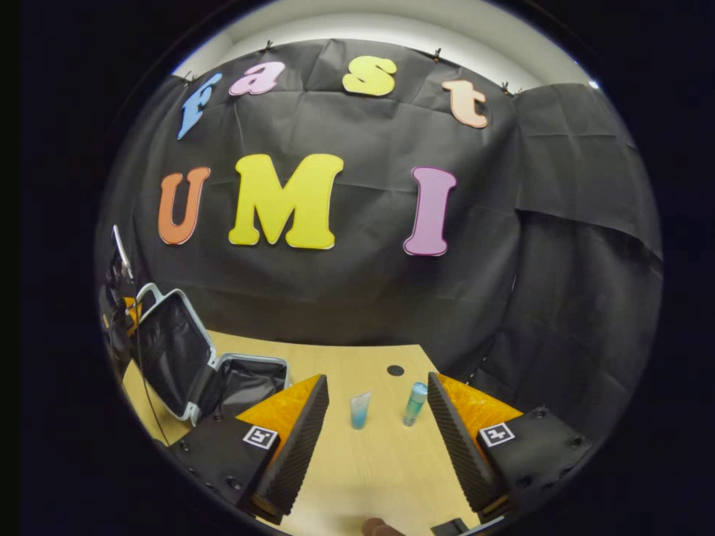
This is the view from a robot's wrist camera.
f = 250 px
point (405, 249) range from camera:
30.2 in
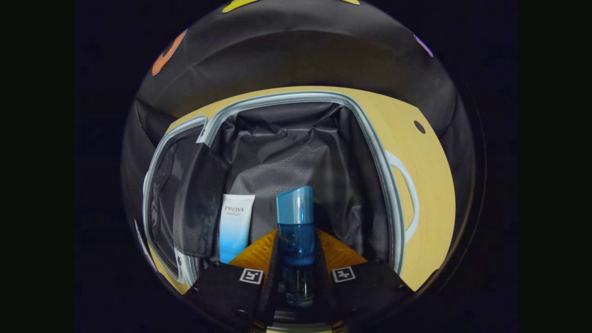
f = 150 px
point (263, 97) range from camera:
9.3 in
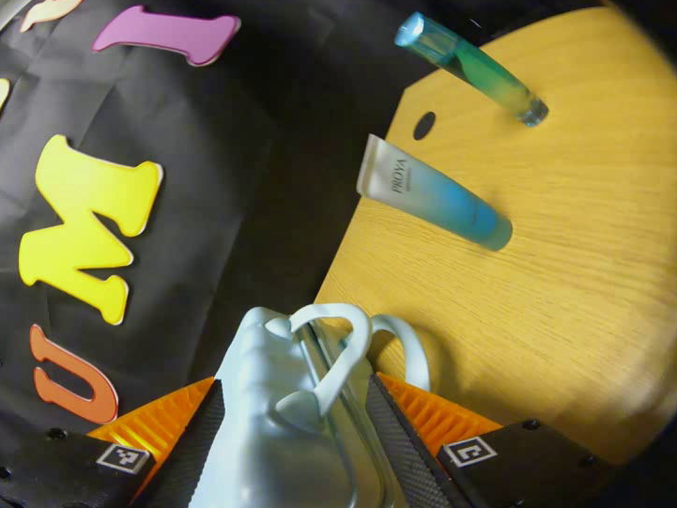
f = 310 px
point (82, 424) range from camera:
17.9 in
